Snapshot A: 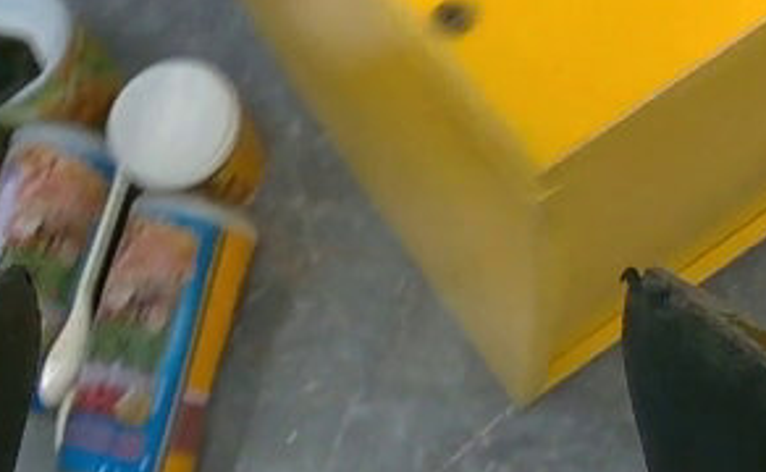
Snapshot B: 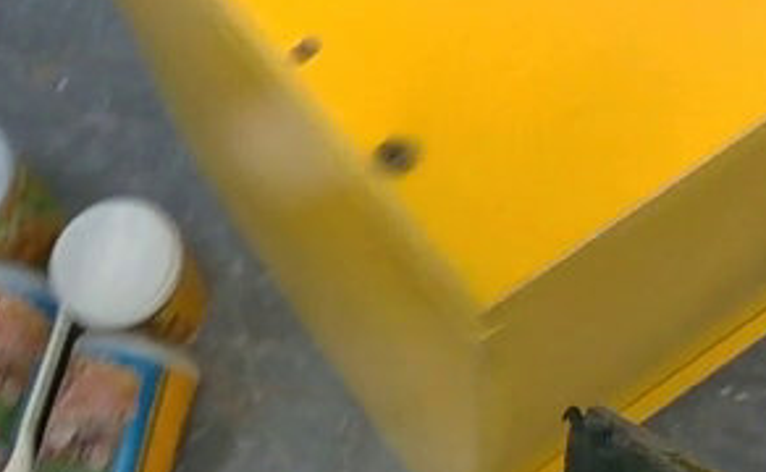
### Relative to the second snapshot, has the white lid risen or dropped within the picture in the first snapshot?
risen

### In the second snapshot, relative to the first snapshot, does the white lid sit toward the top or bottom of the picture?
bottom

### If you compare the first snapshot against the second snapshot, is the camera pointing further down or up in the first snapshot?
down

